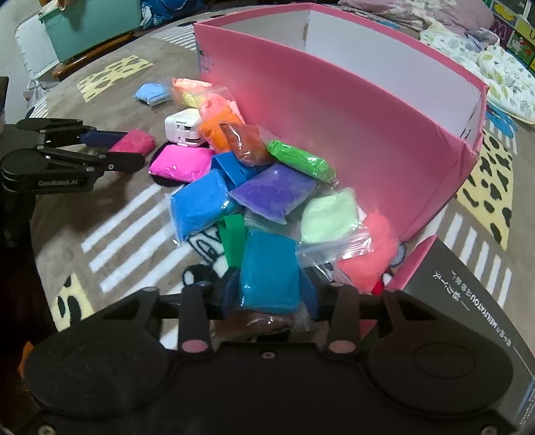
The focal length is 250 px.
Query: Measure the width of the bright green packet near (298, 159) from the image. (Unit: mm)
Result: 15 mm
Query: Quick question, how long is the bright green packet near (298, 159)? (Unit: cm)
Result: 5.7 cm
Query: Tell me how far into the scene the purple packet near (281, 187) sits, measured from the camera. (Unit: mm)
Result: 177 mm
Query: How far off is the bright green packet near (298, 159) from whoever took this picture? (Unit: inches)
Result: 7.0 in
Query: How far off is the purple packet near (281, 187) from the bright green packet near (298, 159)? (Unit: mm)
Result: 24 mm
